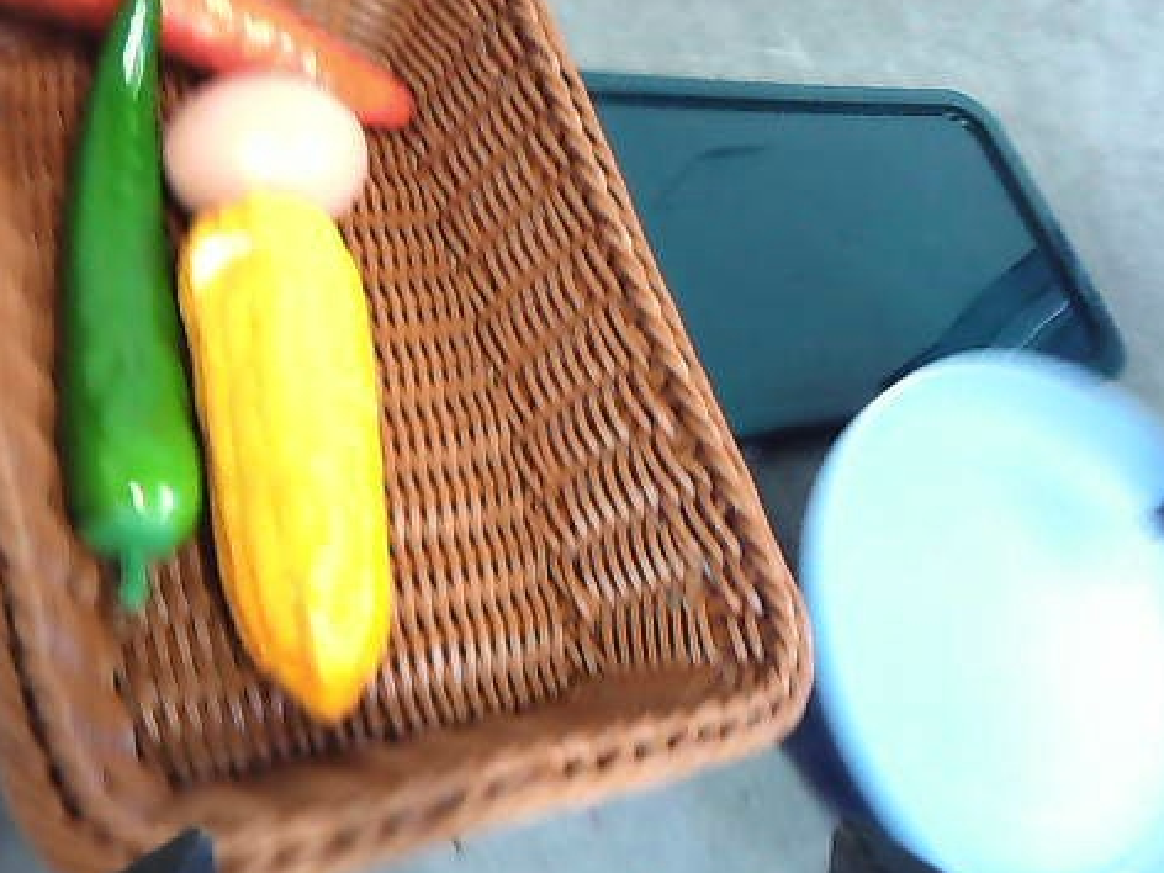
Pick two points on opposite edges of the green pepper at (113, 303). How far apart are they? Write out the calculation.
True span ≈ 2.8 cm
Edge pixels: (60, 308), (173, 298)
Span in the image = √((173 - 60)² + (308 - 298)²) = 113 px
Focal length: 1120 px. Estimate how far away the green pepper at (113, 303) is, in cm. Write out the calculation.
Distance from the camera = focal length × true span / span in the image = 1120 × 2.8 / 113 = 27.8 cm
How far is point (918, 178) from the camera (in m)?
0.517
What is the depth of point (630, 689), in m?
0.308
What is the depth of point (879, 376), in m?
0.447
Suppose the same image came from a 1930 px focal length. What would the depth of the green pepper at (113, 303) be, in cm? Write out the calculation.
Distance from the camera = focal length × true span / span in the image = 1930 × 2.8 / 113 = 47.8 cm
